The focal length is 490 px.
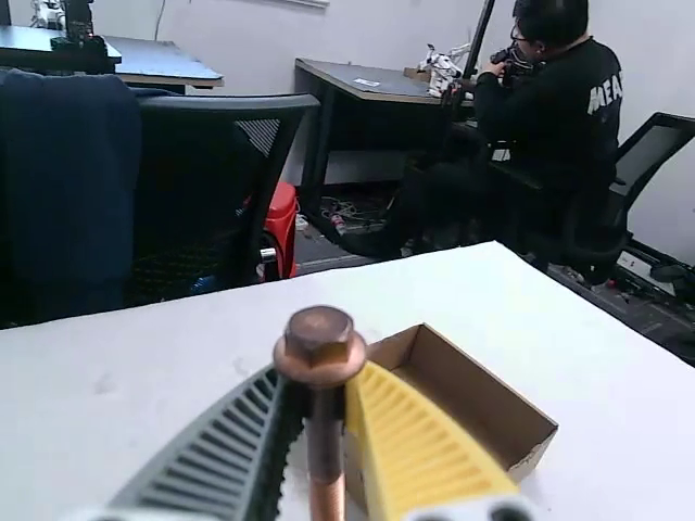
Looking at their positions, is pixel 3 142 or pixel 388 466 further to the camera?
pixel 3 142

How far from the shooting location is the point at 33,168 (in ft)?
1.976

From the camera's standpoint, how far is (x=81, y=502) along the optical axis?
37.0cm

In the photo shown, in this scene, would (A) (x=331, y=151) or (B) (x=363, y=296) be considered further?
(A) (x=331, y=151)

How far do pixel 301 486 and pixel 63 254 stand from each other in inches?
18.72

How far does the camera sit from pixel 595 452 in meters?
0.533

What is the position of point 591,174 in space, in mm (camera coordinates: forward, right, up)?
(1682, 827, 304)

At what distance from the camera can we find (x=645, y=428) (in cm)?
56.7

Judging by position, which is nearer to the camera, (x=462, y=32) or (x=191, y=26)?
(x=191, y=26)

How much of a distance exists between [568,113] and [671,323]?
1350 mm

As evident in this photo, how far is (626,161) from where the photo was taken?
1839 mm

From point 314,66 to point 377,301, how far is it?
2.110 meters

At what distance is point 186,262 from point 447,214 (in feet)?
4.702

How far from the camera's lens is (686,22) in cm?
226.7

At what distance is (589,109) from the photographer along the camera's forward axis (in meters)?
1.539

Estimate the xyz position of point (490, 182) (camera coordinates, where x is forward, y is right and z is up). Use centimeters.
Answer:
(193.2, 55.6, 31.7)

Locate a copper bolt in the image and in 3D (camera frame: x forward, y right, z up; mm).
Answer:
(317, 345), at (114, -7, -19)

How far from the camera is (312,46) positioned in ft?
8.457
